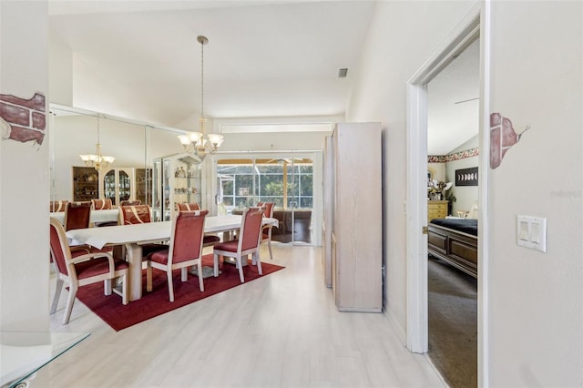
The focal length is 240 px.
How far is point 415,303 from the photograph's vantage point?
5.81 feet

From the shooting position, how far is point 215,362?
66.4 inches

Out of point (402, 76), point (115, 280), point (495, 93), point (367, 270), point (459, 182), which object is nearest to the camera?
point (495, 93)

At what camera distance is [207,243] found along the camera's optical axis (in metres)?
3.63

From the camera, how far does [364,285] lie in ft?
7.84

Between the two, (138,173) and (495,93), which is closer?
(495,93)

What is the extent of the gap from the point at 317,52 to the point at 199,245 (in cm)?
311

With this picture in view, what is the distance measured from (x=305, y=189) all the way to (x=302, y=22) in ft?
10.7

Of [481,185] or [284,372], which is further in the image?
[284,372]

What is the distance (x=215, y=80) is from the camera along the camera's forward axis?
431 centimetres

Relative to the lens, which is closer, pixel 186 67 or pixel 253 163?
pixel 186 67

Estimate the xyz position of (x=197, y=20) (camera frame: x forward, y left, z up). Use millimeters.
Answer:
(3000, 1157, 2130)

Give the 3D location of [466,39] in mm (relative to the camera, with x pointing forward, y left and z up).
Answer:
(1265, -907, 799)

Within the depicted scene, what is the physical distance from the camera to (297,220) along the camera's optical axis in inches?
218

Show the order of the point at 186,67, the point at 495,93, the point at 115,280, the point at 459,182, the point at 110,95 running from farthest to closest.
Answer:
the point at 459,182, the point at 110,95, the point at 186,67, the point at 115,280, the point at 495,93

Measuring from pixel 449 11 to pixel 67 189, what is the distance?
5.42m

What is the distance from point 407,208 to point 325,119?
421 cm

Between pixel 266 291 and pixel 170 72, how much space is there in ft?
12.7

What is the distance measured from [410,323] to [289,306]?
118cm

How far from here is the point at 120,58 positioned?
3867 millimetres

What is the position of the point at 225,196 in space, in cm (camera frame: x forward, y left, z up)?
(581, 157, -5)

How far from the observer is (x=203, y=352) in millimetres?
1786

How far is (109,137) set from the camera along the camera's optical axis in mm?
4492
